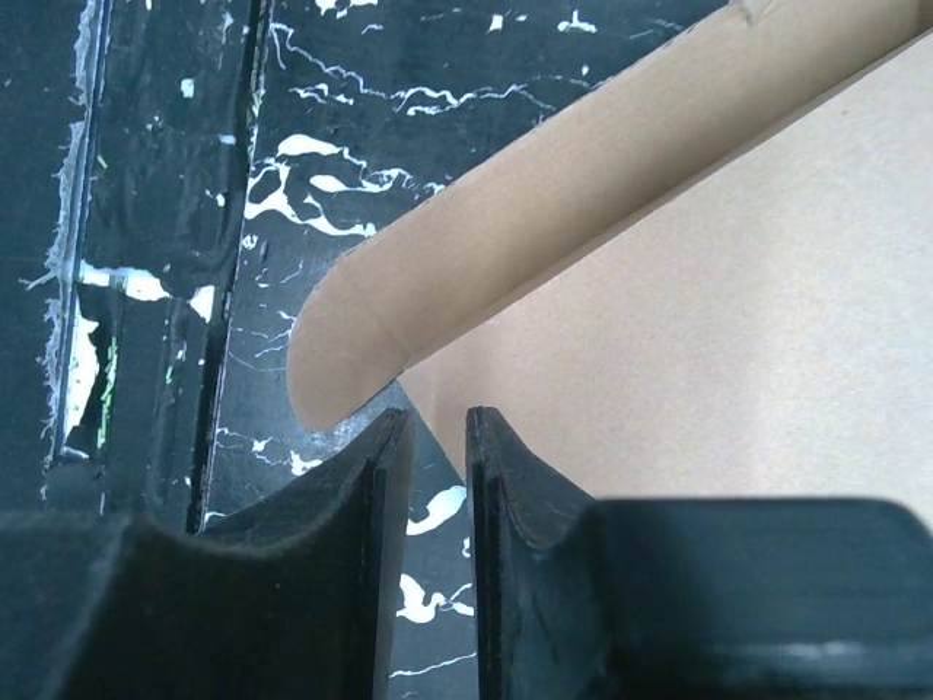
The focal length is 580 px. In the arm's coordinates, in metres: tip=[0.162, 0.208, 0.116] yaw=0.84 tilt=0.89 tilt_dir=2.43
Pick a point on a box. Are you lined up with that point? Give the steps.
Box: at (720, 336)
Spot straight below the gripper: (443, 407)
Offset right in the picture ≈ 0.093 m
Offset up in the picture ≈ 0.025 m
Picture right, in the arm's axes = (cos(yaw), sin(yaw)) = (cos(0.84), sin(0.84)) = (0.667, 0.745)
Picture up, in the arm's axes = (-sin(yaw), cos(yaw)) = (-0.745, 0.667)
Move = offset right × picture right + offset up × picture up = 0.093 × (0.667, 0.745) + 0.025 × (-0.745, 0.667) = (0.043, 0.086) m
Target = tip + move = (0.162, 0.208) + (0.043, 0.086) = (0.205, 0.294) m
Distance to move = √(0.043² + 0.086²) = 0.096 m
Lined up (within 0.02 m)? 0.096 ≥ 0.02, so no
